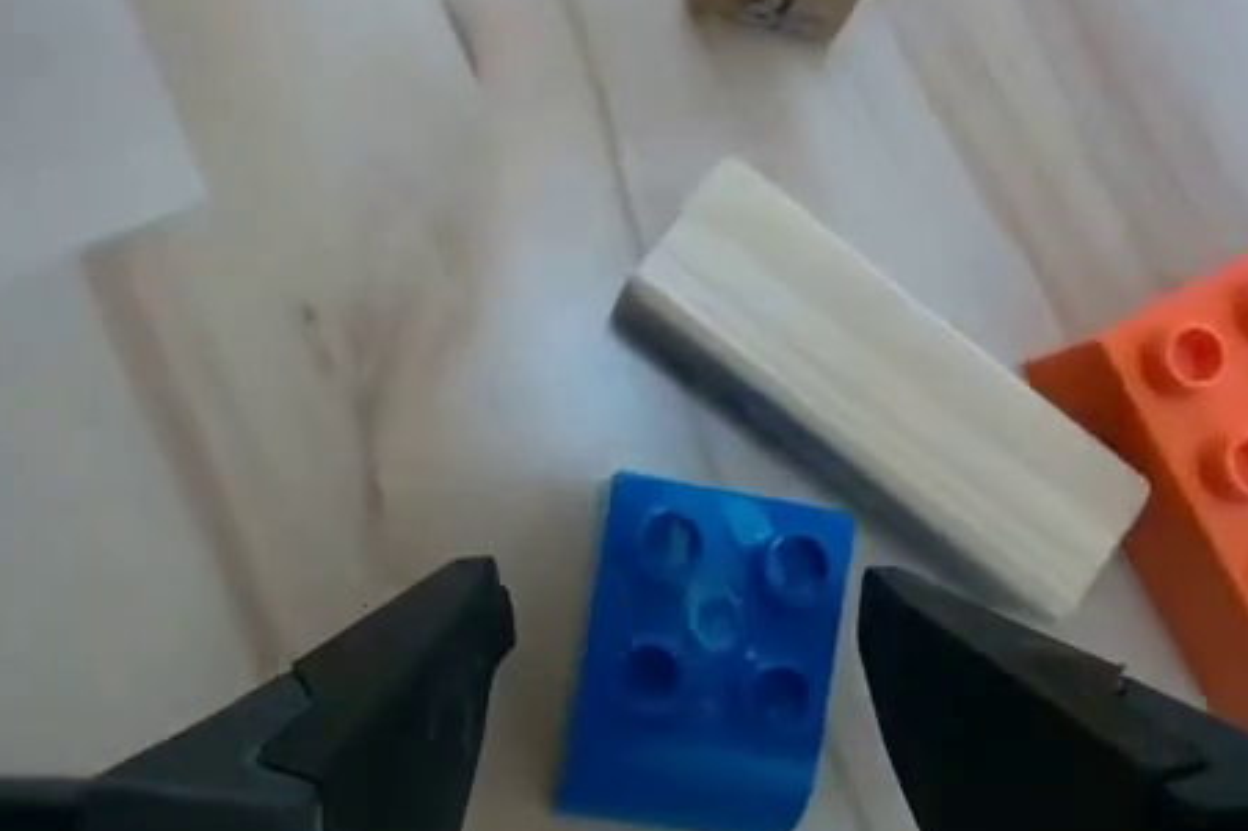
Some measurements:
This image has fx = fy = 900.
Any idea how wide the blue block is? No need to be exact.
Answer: 3 centimetres.
